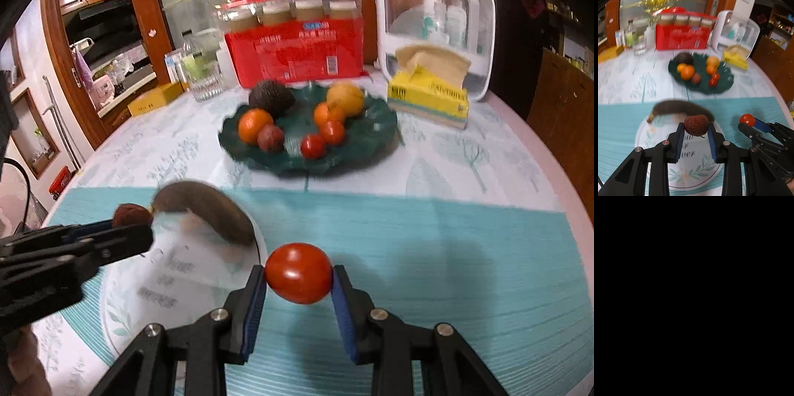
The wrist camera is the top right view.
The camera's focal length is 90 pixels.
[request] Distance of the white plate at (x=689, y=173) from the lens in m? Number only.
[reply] 0.139
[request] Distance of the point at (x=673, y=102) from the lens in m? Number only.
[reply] 0.201
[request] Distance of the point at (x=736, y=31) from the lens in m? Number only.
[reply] 0.437
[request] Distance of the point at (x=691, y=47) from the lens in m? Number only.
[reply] 0.456
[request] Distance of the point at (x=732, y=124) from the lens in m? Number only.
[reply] 0.227
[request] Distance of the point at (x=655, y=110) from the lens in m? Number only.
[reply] 0.191
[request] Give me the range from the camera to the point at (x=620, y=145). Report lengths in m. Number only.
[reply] 0.136
